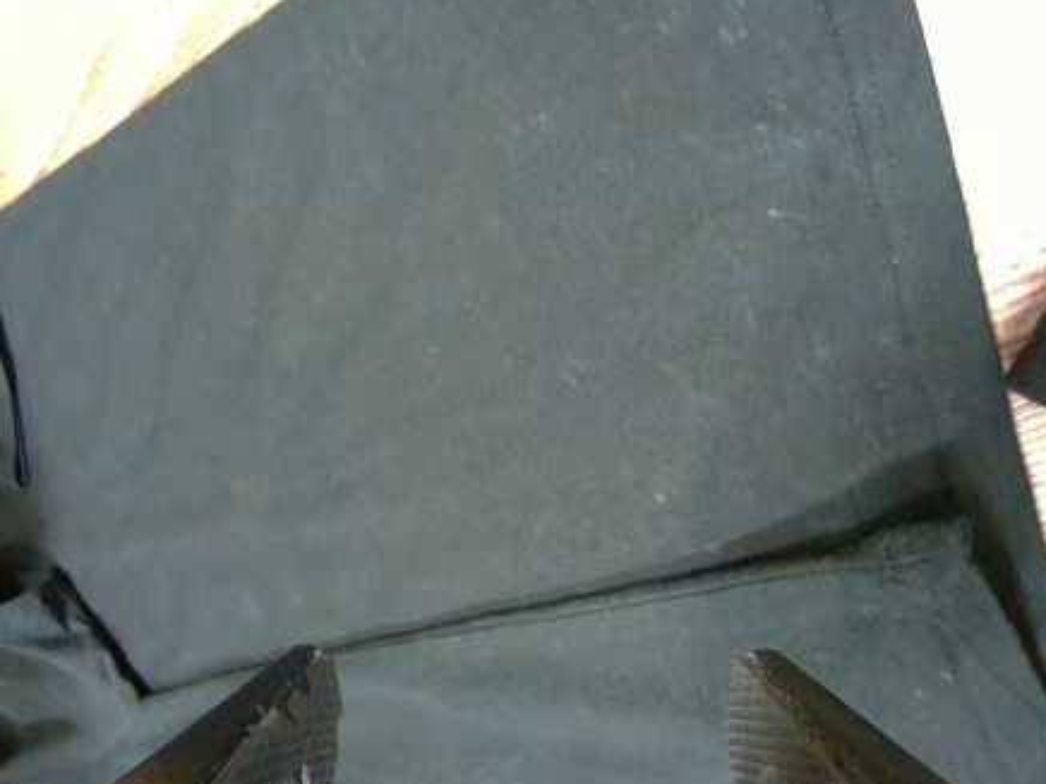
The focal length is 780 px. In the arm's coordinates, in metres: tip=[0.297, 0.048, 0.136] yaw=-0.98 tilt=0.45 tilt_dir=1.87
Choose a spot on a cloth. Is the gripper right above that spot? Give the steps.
Cloth: pixel (493, 308)
Going straight down, the gripper lands at: (748, 390)
Error right in the picture ≈ -0.082 m
Error up in the picture ≈ 0.016 m
Picture right, in the arm's axes = (cos(yaw), sin(yaw)) = (cos(-0.98), sin(-0.98)) = (0.557, -0.830)
Picture up, in the arm's axes = (-sin(yaw), cos(yaw)) = (0.830, 0.557)
Move = error right × picture right + error up × picture up = -0.082 × (0.557, -0.830) + 0.016 × (0.830, 0.557) = (-0.032, 0.077) m
Goal = tip + move = (0.297, 0.048) + (-0.032, 0.077) = (0.265, 0.125) m
Length of the move = √((-0.032)² + 0.077²) = 0.083 m
Lined up (within 0.02 m)? 0.083 ≥ 0.02, so no
